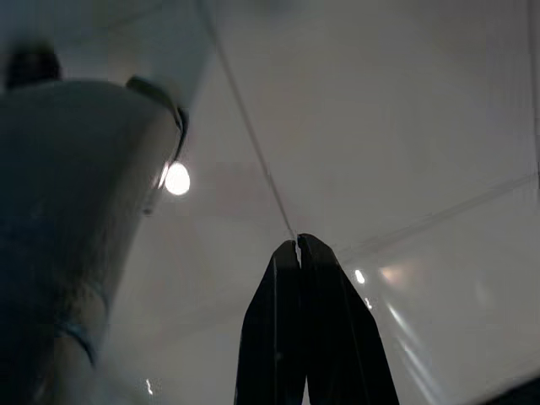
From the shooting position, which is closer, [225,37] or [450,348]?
[225,37]

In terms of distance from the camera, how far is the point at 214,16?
1.854 ft

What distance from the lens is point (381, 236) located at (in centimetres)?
78.2

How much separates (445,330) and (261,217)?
596 millimetres

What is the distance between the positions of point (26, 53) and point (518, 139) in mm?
1036

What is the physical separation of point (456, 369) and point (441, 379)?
0.160 feet

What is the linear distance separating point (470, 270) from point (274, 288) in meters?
0.939

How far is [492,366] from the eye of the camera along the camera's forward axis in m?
0.927

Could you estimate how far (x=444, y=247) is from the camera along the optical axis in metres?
0.834

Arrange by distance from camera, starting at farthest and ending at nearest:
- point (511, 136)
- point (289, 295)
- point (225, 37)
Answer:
1. point (511, 136)
2. point (225, 37)
3. point (289, 295)

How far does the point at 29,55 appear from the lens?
1.717ft

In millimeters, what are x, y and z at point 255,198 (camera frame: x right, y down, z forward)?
(-29, 0, 655)

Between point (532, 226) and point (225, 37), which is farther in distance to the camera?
point (532, 226)

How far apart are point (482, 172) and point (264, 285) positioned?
3.010 ft

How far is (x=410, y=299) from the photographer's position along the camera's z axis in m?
0.837

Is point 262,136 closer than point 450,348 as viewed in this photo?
Yes

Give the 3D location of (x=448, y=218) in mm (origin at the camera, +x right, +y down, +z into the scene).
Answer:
(433, 49, 827)

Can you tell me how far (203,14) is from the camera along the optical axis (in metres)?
0.560

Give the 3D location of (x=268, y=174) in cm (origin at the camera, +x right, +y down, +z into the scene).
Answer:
(-0.3, -4.6, 64.6)

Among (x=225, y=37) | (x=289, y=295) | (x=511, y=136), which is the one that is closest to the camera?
(x=289, y=295)

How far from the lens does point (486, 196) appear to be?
2.763ft

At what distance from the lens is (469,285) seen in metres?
0.865

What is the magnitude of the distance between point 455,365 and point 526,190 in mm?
492
